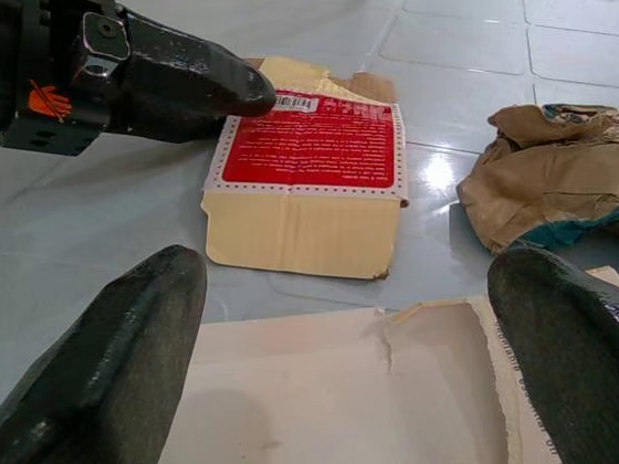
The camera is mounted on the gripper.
**Question:** Camera-to-spot at (254, 44) range?
**Answer:** 29.2 cm

**Question:** Would you say the spot at (417, 291) lies more than 40 cm from where the camera is?
**Answer:** no

**Question:** I want to know how far the pale torn card at (335, 403) is from the spot at (80, 8).
**Answer:** 15.4 cm

